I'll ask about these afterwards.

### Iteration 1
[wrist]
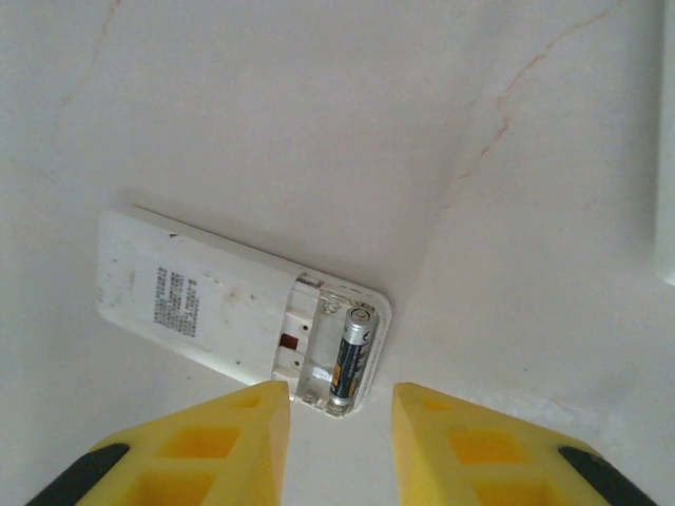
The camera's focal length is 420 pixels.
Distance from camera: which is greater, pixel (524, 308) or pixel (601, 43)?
Of pixel (524, 308) and pixel (601, 43), the more remote from the camera is pixel (524, 308).
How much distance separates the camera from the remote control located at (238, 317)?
From the viewpoint of this photo, the remote control located at (238, 317) is 6.2 in away.
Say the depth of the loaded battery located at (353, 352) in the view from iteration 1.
The loaded battery located at (353, 352) in the view from iteration 1 lies at roughly 5.7 in from the camera.
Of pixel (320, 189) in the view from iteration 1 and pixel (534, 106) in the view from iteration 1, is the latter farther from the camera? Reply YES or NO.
NO

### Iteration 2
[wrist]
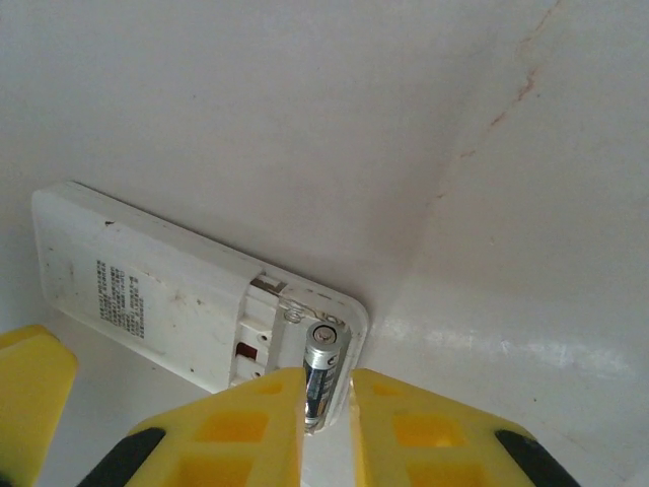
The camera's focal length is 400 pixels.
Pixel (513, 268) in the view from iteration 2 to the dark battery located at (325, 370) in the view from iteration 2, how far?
The 3D distance between pixel (513, 268) in the view from iteration 2 and the dark battery located at (325, 370) in the view from iteration 2 comes to 2.3 in.

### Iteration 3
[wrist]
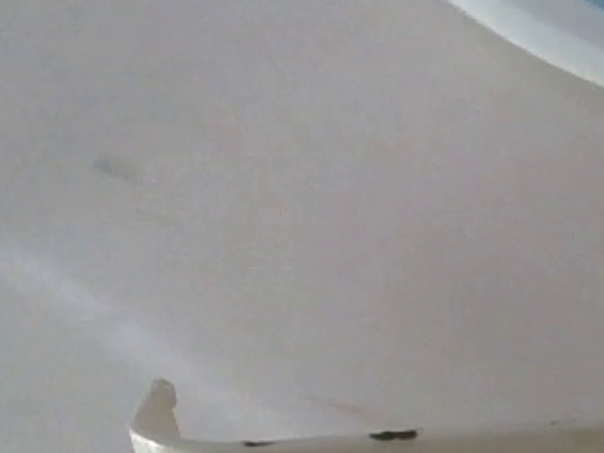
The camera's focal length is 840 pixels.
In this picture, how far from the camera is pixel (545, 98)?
As far as I can tell, pixel (545, 98) is 6.3 in from the camera.
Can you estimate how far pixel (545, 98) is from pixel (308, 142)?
Between pixel (308, 142) and pixel (545, 98), the distance is 2.0 in.

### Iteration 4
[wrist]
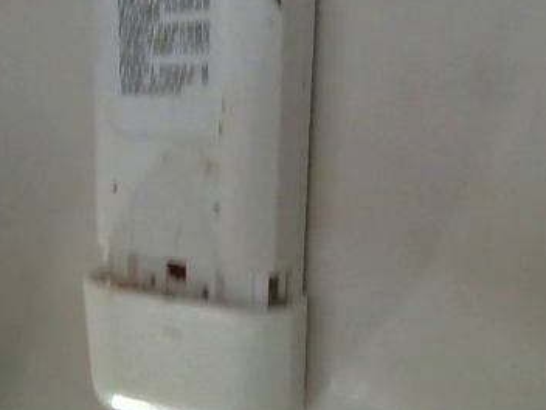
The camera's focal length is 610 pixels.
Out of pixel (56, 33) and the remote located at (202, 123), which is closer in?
In the depth comparison of pixel (56, 33) and the remote located at (202, 123), the closer one is the remote located at (202, 123).
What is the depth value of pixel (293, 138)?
Pixel (293, 138) lies at roughly 4.9 in from the camera.

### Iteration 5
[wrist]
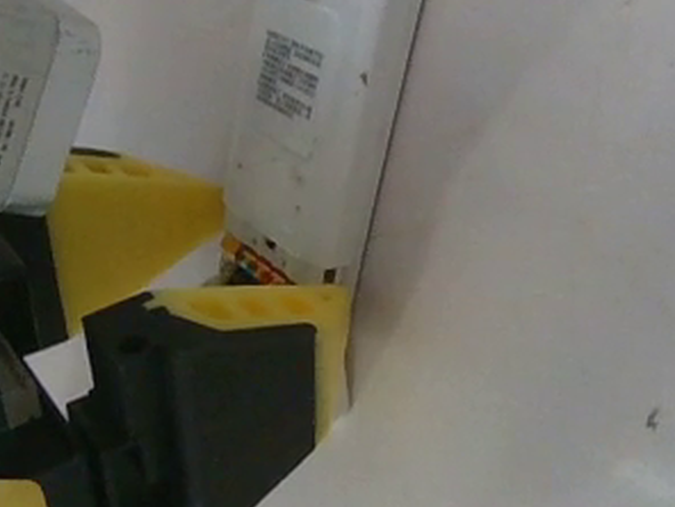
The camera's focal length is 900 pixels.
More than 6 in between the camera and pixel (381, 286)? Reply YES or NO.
YES
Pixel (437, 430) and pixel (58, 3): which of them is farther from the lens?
Comparing how far pixel (437, 430) and pixel (58, 3) are from the camera, the farther is pixel (437, 430).
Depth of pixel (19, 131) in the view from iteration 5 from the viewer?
Measured from the camera, pixel (19, 131) in the view from iteration 5 is 7.4 in away.
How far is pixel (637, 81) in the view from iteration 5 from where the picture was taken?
Measured from the camera, pixel (637, 81) in the view from iteration 5 is 7.2 in away.
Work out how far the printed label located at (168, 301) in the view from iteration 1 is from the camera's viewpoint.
The z-distance from the camera to the printed label located at (168, 301) in the view from iteration 1 is 6.6 in.
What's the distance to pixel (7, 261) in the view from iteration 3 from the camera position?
The estimated depth of pixel (7, 261) in the view from iteration 3 from the camera is 8.0 in.
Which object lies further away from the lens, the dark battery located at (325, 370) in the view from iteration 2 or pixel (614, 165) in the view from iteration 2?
From the camera's viewpoint, the farther of the dark battery located at (325, 370) in the view from iteration 2 and pixel (614, 165) in the view from iteration 2 is the dark battery located at (325, 370) in the view from iteration 2.
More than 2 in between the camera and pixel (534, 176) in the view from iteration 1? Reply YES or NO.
YES
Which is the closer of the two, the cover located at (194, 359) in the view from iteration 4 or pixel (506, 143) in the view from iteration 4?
Of the two, the cover located at (194, 359) in the view from iteration 4 and pixel (506, 143) in the view from iteration 4, the one nearest the camera is pixel (506, 143) in the view from iteration 4.
